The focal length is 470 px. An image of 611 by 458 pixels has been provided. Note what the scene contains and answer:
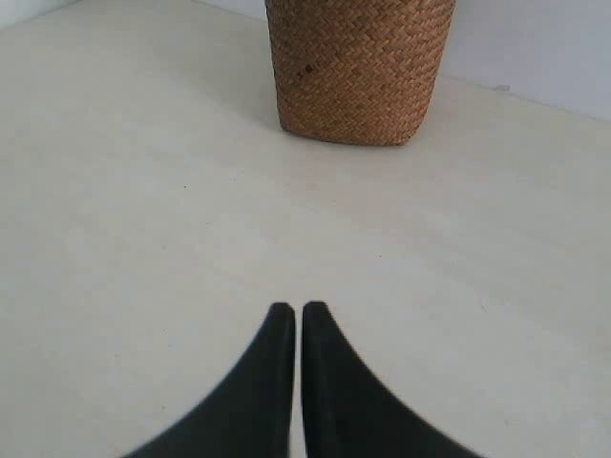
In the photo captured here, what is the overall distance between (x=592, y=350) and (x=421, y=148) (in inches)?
11.28

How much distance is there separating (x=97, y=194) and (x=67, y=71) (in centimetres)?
33.6

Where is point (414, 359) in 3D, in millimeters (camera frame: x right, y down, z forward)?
(88, 120, 376)

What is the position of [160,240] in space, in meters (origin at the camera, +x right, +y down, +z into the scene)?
(-0.146, 0.033, 0.483)

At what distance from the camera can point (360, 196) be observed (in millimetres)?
519

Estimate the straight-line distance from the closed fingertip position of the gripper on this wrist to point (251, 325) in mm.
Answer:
297

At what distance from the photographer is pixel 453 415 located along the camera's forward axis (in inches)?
13.53

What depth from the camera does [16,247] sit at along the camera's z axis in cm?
48.5

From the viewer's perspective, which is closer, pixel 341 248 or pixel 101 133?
pixel 341 248

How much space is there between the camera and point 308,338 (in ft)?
0.32

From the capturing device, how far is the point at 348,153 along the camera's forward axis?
0.58 metres

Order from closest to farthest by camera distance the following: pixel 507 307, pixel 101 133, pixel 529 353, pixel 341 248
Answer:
1. pixel 529 353
2. pixel 507 307
3. pixel 341 248
4. pixel 101 133

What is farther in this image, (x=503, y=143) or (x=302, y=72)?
(x=503, y=143)

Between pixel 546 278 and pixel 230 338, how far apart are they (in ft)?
0.94

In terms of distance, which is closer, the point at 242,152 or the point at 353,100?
the point at 353,100

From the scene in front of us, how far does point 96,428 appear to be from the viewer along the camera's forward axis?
349 mm

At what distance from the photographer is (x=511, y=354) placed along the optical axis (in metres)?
0.38

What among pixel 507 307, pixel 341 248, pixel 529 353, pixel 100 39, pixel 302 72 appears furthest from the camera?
pixel 100 39

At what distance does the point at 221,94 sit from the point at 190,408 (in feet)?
1.52

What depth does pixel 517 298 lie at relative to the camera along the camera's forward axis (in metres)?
0.41

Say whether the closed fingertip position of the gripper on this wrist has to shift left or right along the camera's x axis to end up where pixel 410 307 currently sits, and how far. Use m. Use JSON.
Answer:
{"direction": "right", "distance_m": 0.094}

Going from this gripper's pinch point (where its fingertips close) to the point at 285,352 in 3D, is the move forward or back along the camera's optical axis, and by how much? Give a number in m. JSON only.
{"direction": "back", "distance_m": 0.030}

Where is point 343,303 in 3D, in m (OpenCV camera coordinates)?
(0.035, 0.085, 0.418)

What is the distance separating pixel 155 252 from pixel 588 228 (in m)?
0.43

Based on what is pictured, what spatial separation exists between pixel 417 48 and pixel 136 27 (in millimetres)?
608

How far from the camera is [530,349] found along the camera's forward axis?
1.240ft

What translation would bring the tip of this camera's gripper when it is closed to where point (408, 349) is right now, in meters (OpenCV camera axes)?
(0.085, 0.082, 0.263)
